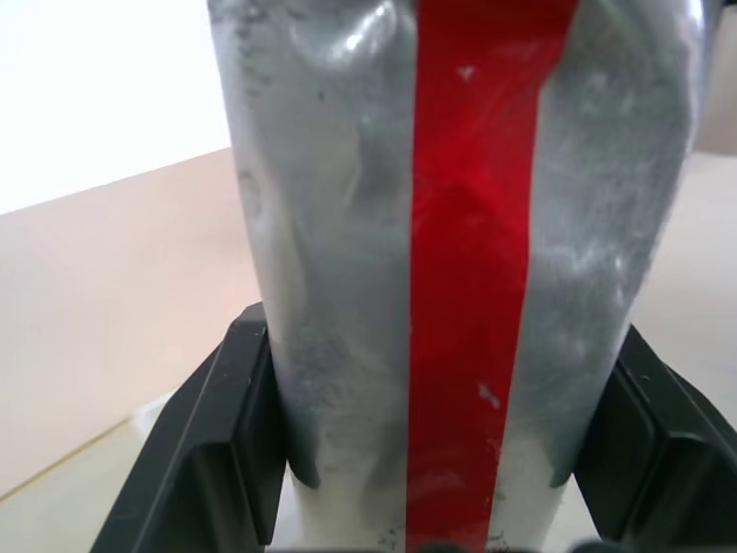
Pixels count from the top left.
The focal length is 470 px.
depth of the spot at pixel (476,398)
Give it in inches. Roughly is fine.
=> ~2in.
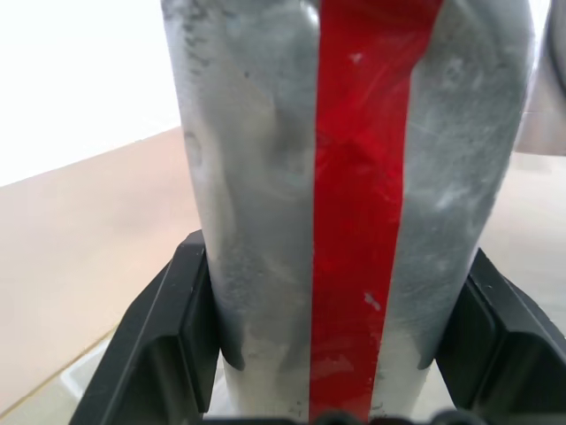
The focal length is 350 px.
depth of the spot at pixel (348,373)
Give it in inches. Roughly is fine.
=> ~3in.
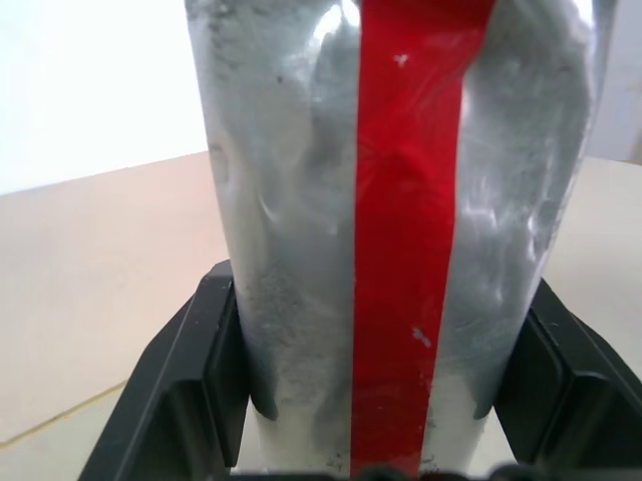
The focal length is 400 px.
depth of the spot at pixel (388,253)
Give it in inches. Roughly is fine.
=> ~2in.
